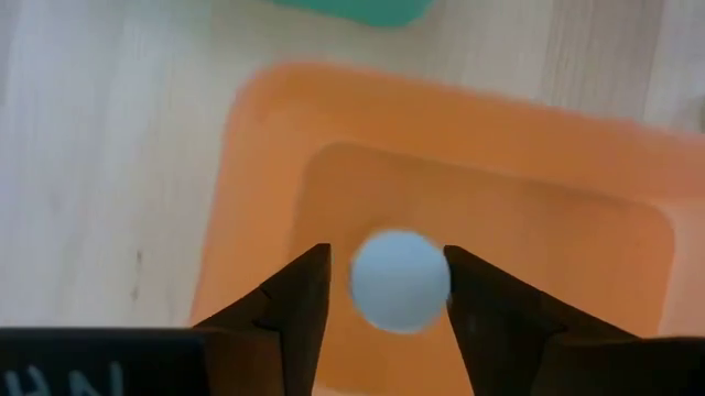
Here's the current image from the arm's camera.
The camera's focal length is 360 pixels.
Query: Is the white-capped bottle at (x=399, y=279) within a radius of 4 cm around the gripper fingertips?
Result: Yes.
